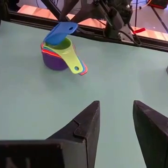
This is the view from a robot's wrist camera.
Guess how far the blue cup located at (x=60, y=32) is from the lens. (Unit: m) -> Its depth is about 0.318 meters.
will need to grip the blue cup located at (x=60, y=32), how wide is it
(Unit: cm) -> It measures about 3.3 centimeters.
